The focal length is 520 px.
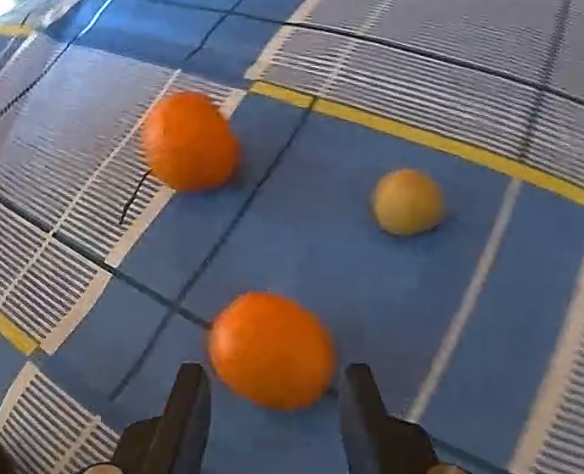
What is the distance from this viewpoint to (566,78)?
210 mm

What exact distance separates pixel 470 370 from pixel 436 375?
0.012 m

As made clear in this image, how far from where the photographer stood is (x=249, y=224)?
8.10 inches

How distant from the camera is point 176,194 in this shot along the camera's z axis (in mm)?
220

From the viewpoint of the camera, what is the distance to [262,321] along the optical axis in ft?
0.505

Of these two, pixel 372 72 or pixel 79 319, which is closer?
pixel 79 319

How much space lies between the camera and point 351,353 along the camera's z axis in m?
0.173

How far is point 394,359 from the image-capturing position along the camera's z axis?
16.8 centimetres

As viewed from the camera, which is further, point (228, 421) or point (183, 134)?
point (183, 134)

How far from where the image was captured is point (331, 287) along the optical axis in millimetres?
186

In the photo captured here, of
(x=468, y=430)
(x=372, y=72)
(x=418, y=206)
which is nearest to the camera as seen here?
(x=468, y=430)

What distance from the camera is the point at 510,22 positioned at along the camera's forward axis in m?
0.234

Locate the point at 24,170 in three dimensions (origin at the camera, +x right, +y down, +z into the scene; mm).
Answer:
(-140, -35, 246)

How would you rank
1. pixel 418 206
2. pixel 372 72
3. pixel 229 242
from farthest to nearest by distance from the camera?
1. pixel 372 72
2. pixel 229 242
3. pixel 418 206

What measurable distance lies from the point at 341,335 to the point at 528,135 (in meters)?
0.114

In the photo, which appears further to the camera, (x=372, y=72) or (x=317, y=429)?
(x=372, y=72)

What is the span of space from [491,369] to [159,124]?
15.1 centimetres

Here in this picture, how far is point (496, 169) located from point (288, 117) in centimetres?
9.4

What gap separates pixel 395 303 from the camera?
0.179 m

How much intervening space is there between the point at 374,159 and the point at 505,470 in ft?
0.422

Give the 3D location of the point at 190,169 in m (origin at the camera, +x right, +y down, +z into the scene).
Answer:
(-0.039, -0.026, 0.197)

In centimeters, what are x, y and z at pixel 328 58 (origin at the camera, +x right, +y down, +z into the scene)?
(1.8, -8.6, 24.2)

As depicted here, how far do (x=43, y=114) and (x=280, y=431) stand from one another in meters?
0.216
